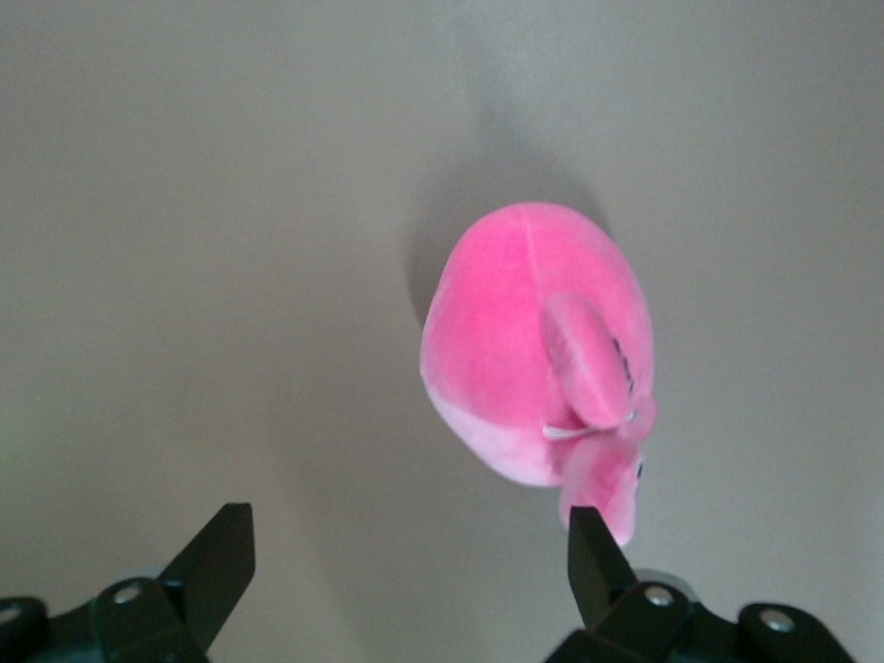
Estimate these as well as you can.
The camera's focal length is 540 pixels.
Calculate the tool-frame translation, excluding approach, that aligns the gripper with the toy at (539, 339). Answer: Right by 5.4 centimeters and up by 5.3 centimeters
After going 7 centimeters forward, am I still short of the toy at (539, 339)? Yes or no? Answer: Yes
